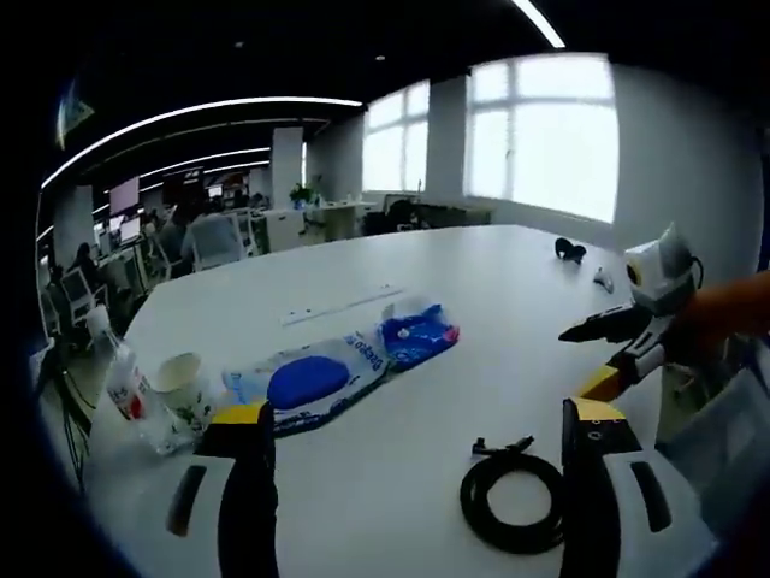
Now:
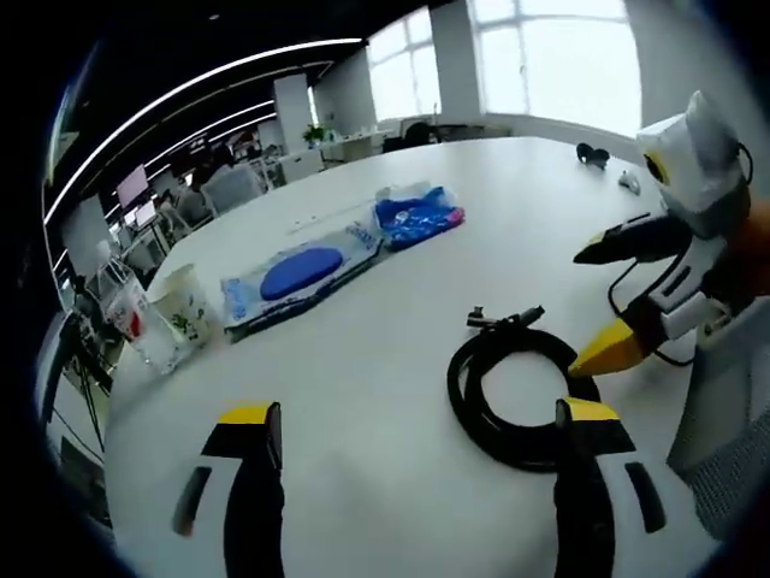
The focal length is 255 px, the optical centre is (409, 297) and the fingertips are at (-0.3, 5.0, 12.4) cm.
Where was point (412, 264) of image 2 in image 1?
[414, 387]
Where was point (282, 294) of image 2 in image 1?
[291, 405]
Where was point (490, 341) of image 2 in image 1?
[491, 464]
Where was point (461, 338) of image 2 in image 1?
[467, 462]
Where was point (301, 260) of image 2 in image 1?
[307, 369]
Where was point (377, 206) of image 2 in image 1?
[382, 325]
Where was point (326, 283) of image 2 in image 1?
[338, 402]
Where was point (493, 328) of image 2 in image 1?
[494, 455]
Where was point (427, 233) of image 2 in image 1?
[428, 353]
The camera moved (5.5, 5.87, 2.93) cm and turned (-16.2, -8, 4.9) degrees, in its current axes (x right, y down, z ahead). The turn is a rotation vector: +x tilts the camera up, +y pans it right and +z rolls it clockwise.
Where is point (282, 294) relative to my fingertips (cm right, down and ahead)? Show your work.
Same point in image 1: (291, 405)
Lens distortion: significant, but it mostly cancels in the depth
With the camera's turn undone = (291, 405) rotated by (16.2, 8, -4.9) degrees = (344, 331)
Parallax in x = 344 - 282 = 62 px
Pixels from centre = 344 - 409 = -65 px
Depth = (focal length × move right - pixels from centre × move ahead) / parallax = (255 × 5.5 - (-65) × 2.93) / 62 = (1402.5 - (-190.45)) / 62 = 1592.95 / 62 = 25.7 cm
Right of the camera ≈ -14.2 cm
Down from the camera ≈ -0.3 cm
Offset = (right, down, depth) - fingertips = (-14.2, -0.3, 25.7) - (-0.3, 5.0, 12.4) = (-13.9, -5.3, 13.3) cm
Is that point where the fingertips would close? no
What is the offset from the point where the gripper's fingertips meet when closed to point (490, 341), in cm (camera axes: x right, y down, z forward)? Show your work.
Same point in image 1: (491, 464)
Lens distortion: too large to triangulate
Depth by eye ≈ 18.3 cm
Right of the camera ≈ 6.0 cm
Down from the camera ≈ 3.3 cm
Offset = (right, down, depth) - fingertips = (6.0, 3.3, 18.3) - (-0.3, 5.0, 12.4) = (6.3, -1.7, 5.9) cm
Is that point where the fingertips would close? no
